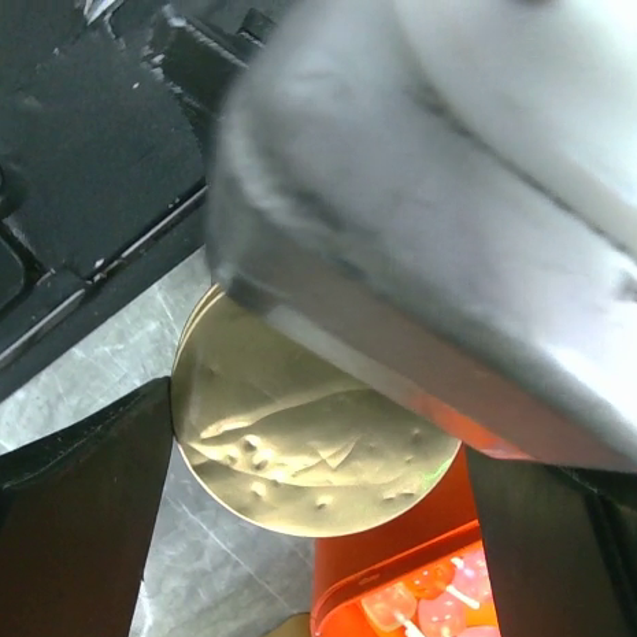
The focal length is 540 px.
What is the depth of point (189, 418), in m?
0.145
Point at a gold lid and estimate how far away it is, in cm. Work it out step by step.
Position in the image: (288, 439)
Opposite edges: (174, 367), (402, 512)
Span in the image = √((402 - 174)² + (512 - 367)²) = 270 px
Actual span ≈ 7.6 cm
Distance = focal length · actual span / span in the image = 540 · 7.6 / 270 = 15.2 cm
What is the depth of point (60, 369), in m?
0.214
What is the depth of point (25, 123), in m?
0.186
